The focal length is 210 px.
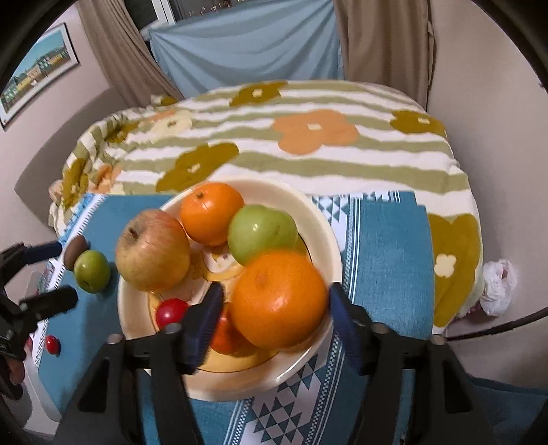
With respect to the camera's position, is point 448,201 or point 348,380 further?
point 448,201

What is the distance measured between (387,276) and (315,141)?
52.8 cm

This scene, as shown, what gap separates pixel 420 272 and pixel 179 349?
17.8 centimetres

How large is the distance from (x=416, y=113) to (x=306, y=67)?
2.632ft

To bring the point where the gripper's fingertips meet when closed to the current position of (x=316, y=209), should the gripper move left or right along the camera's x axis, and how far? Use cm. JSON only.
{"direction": "right", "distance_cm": 3.3}

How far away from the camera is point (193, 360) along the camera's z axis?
0.063m

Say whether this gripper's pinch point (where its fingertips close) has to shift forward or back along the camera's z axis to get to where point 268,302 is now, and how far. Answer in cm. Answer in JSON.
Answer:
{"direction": "back", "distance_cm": 2.4}

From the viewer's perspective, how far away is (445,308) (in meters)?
0.294

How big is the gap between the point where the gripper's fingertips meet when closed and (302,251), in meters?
0.053

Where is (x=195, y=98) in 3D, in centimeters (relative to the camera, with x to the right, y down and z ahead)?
(-45.8, -78.9, 97.7)

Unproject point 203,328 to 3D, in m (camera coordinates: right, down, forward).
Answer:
(-0.030, 0.040, 0.079)

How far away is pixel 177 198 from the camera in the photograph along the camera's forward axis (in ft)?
0.682

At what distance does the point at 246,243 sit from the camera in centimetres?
14.9

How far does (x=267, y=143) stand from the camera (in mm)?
603

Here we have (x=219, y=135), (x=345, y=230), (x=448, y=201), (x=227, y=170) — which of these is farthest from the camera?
(x=219, y=135)

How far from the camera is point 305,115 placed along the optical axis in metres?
0.659

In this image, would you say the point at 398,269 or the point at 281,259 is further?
the point at 398,269

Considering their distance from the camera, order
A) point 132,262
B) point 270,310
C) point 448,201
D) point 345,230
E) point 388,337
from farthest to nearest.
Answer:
point 448,201
point 345,230
point 132,262
point 270,310
point 388,337

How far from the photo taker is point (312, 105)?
69.0cm

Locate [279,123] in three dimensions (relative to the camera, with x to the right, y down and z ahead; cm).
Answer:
(1.7, -38.3, 65.6)

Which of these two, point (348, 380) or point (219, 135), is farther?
point (219, 135)

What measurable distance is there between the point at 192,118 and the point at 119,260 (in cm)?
95.3

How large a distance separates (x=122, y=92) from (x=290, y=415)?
2.006m

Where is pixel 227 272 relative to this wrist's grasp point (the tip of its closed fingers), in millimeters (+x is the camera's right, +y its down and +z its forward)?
(-43, -2, 54)

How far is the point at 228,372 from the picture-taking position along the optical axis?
131 mm

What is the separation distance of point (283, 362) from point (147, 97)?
1960mm

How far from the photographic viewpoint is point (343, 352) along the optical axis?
133 millimetres
